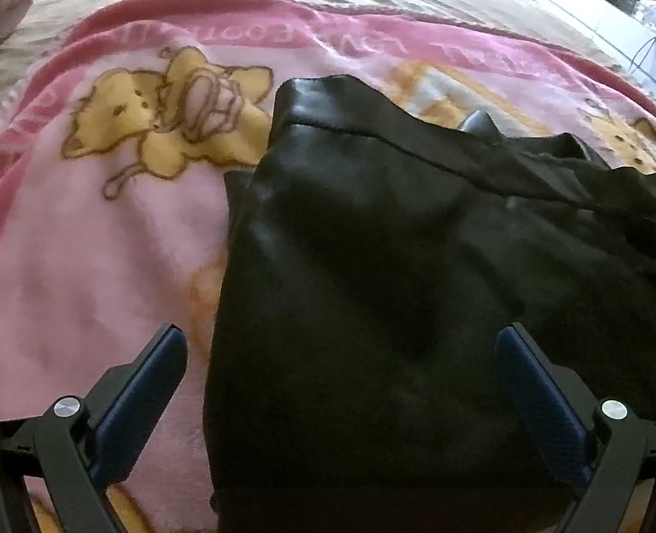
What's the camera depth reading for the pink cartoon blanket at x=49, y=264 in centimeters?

Looks like 19 centimeters.

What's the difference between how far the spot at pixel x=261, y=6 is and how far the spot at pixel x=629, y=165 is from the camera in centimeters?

It's 9 centimeters farther away.

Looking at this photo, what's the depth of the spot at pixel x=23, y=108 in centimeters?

It's roughly 27 centimeters from the lens.

